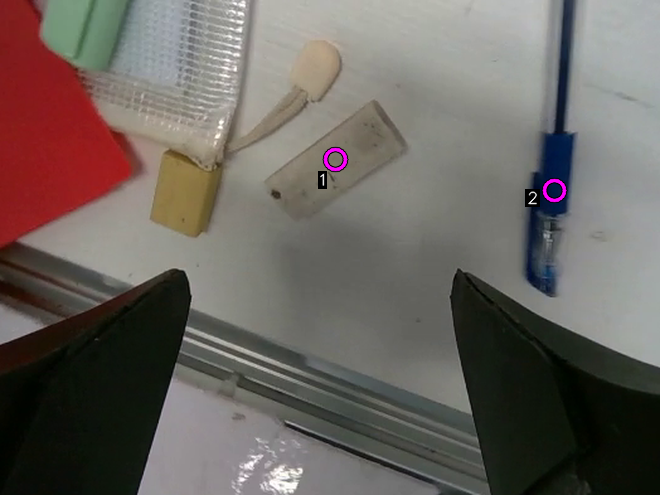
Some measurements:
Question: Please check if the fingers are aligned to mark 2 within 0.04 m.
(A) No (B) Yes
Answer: (A)

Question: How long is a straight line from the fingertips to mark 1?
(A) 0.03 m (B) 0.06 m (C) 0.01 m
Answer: (B)

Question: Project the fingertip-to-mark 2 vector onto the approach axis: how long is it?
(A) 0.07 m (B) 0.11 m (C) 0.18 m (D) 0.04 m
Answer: (D)

